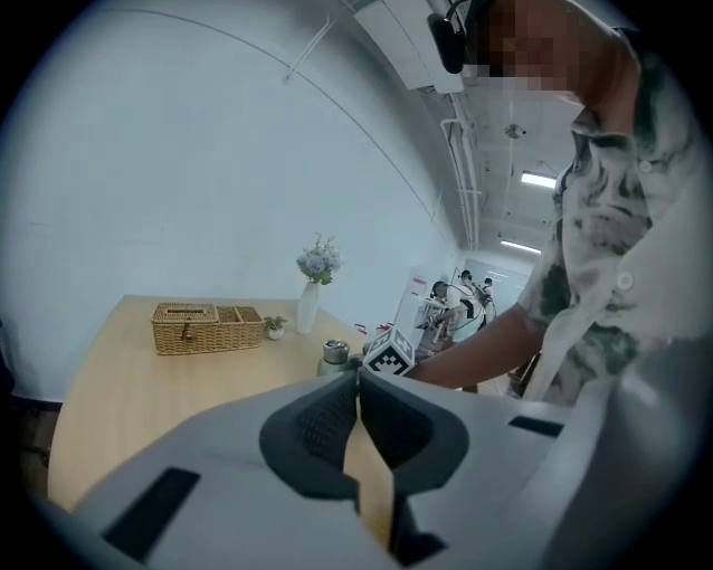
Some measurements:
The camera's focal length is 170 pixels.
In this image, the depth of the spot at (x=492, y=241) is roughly 460 cm.
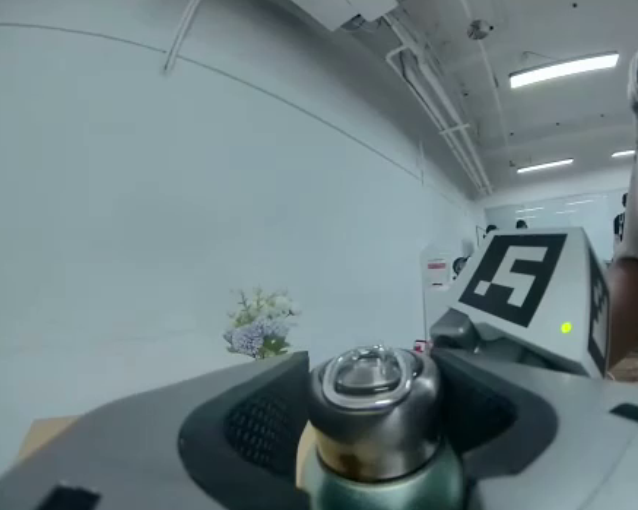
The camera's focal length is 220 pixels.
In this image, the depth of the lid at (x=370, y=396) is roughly 7 cm.
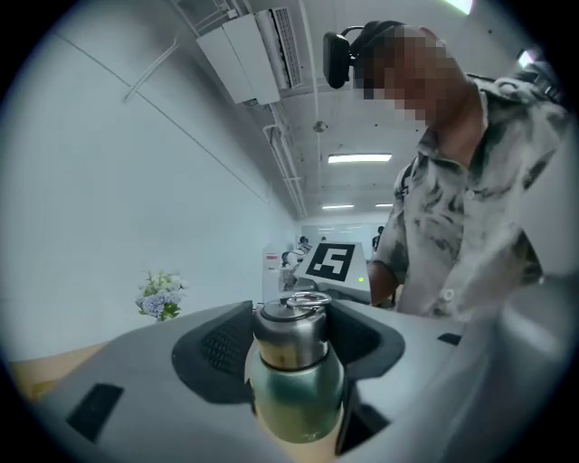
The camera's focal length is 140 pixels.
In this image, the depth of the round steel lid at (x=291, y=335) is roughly 7 cm.
